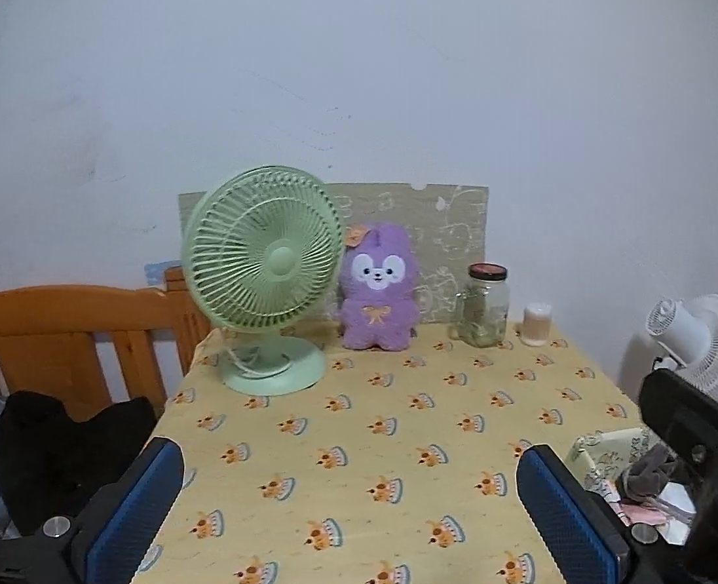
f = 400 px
<question>How far off is the green desk fan @ x=265, y=275 from whoever took this picture?
[a] 471 millimeters [b] 176 millimeters [c] 288 millimeters [d] 770 millimeters</question>
<answer>a</answer>
<question>What's the distance from my viewpoint to the purple plush bunny toy @ x=378, y=288?
[a] 2426 millimeters [b] 1288 millimeters [c] 4569 millimeters [d] 684 millimeters</question>
<answer>d</answer>
<question>How far off is point x=634, y=379 from whoever took this picture?
[a] 1314 millimeters [b] 1937 millimeters [c] 891 millimeters</question>
<answer>c</answer>
